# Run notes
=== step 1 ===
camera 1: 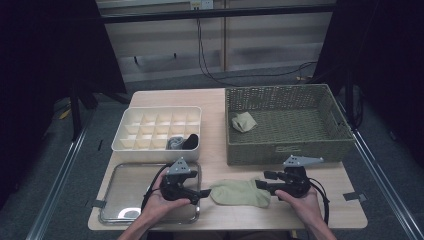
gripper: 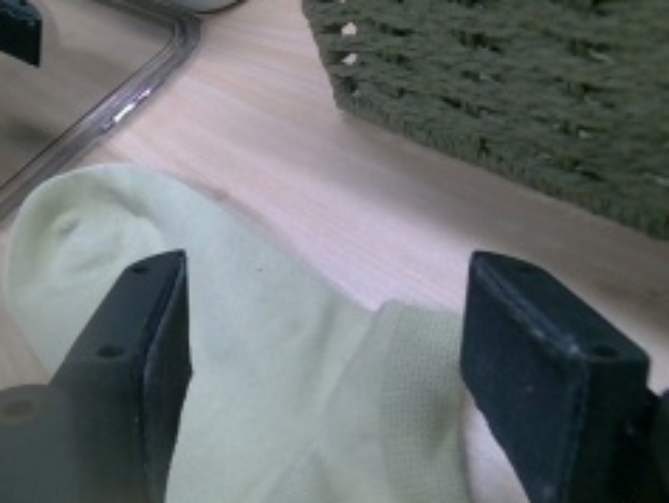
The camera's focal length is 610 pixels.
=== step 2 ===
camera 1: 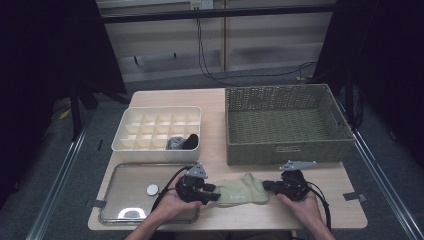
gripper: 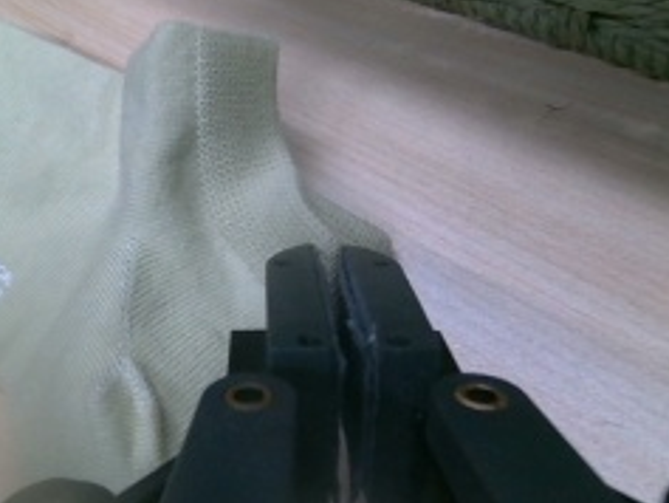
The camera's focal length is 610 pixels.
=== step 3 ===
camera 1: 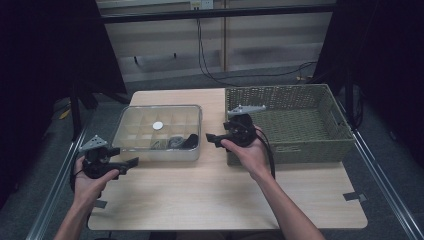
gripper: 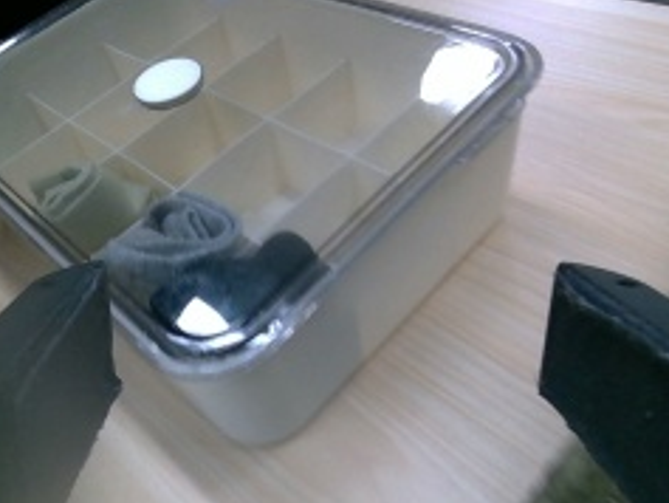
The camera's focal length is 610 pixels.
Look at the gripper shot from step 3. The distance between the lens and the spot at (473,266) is 298 mm.
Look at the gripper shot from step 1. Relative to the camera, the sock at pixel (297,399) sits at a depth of 159 mm.
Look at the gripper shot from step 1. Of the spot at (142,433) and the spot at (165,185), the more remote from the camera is the spot at (165,185).
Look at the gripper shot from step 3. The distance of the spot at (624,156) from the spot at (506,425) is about 167 mm.
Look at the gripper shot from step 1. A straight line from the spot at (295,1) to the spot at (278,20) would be 14 mm long.
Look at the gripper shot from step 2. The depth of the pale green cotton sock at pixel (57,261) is 123 mm.
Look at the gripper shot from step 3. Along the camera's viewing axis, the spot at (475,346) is 270 mm out.
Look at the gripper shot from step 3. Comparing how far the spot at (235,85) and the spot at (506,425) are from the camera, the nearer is the spot at (506,425).
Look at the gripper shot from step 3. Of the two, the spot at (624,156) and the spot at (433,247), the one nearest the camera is the spot at (433,247).
